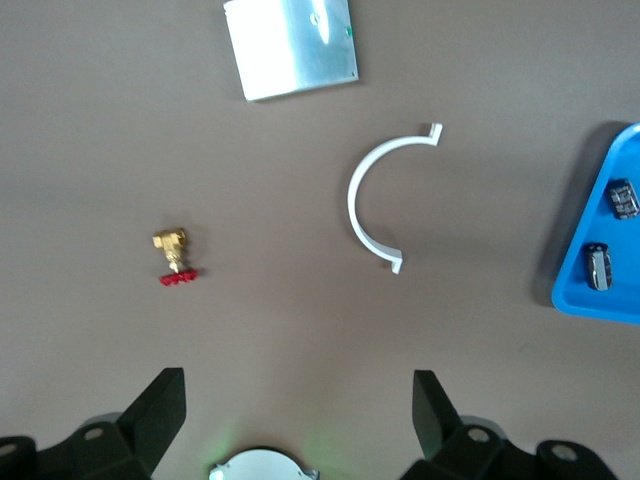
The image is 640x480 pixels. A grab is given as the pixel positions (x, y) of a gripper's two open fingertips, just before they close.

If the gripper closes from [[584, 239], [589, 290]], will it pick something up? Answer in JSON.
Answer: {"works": true}

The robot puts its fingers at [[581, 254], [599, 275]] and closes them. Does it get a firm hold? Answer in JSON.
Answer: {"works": false, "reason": "too_narrow"}

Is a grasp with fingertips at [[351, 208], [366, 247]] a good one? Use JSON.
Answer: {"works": false, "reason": "finger_hits_object"}

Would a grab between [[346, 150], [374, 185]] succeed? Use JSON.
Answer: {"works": true}

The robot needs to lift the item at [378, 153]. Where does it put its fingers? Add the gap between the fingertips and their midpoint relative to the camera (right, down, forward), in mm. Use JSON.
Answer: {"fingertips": [[340, 184], [363, 189]], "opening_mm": 31, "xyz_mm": [38, -74, 508]}

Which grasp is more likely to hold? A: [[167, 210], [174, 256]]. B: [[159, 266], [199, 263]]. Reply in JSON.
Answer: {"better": "B", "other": "finger_hits_object"}

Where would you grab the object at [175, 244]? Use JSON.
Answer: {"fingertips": [[164, 255], [190, 254]]}

